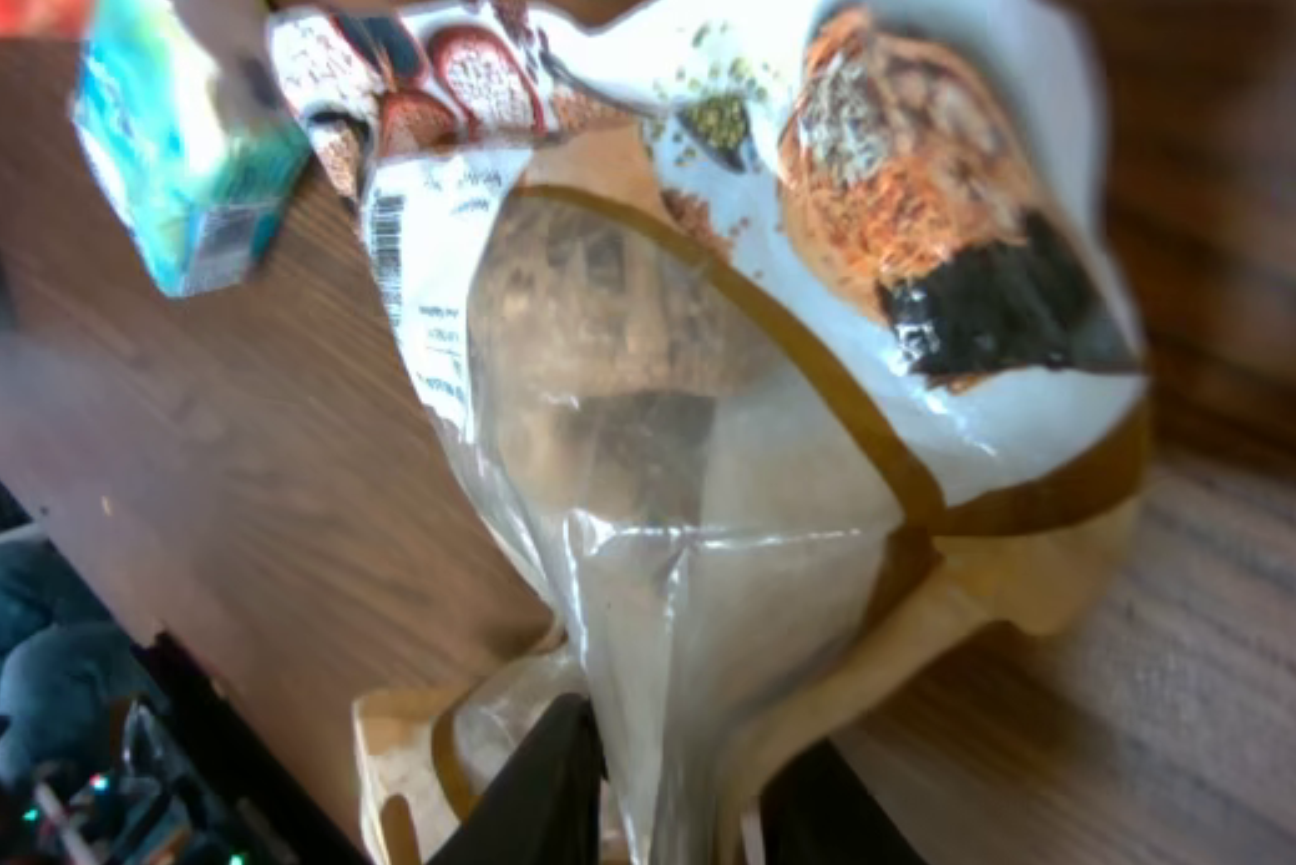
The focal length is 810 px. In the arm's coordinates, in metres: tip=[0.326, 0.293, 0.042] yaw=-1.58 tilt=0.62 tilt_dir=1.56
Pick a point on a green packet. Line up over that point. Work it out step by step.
Green packet: pixel (195, 148)
Where the gripper would land: (880, 554)
Error right in the picture ≈ -0.147 m
Error up in the picture ≈ 0.058 m
Picture right, in the arm's axes = (cos(yaw), sin(yaw)) = (cos(-1.58), sin(-1.58)) = (-0.009, -1.000)
Picture up, in the arm's axes = (-sin(yaw), cos(yaw)) = (1.000, -0.009)
Move = error right × picture right + error up × picture up = -0.147 × (-0.009, -1.000) + 0.058 × (1.000, -0.009) = (0.059, 0.146) m
New position = tip + move = (0.326, 0.293) + (0.059, 0.146) = (0.385, 0.439) m
Distance to move = √(0.059² + 0.146²) = 0.157 m
Lined up already (within 0.02 m)? 0.157 ≥ 0.02, so no
